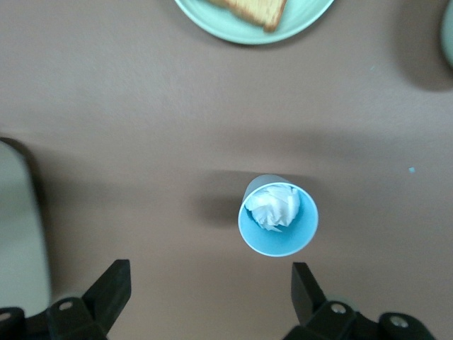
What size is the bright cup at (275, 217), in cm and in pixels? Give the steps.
Physical size ~ 8.5 cm
Opposite edges: (242, 201), (313, 236)
Apparent size = sqrt((313 - 242)**2 + (236 - 201)**2) = 79 px
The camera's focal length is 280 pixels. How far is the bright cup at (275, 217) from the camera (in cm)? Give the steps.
Distance = focal length * physical size / apparent size = 280 * 8.5 / 79 = 30.1 cm
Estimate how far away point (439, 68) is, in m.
0.31
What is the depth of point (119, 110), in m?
0.33
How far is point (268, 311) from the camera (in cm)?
38.4
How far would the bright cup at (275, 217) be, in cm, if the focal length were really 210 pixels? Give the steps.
Distance = focal length * physical size / apparent size = 210 * 8.5 / 79 = 22.6 cm
